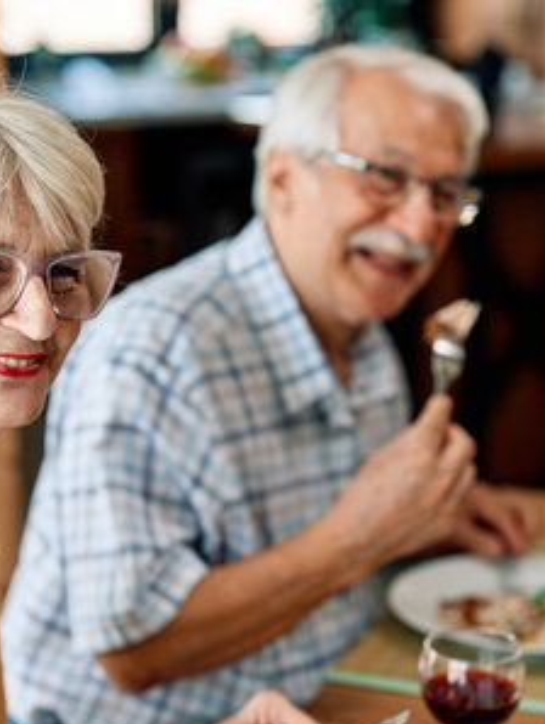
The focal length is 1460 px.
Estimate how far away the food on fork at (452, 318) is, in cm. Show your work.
Endpoints: (425, 322), (477, 322)
Physical size ~ 7.2 cm
Size in pixels = 477 - 425 = 52 px
Depth = focal length * physical size / size in pixels = 1460 * 7.2 / 52 = 202.2 cm
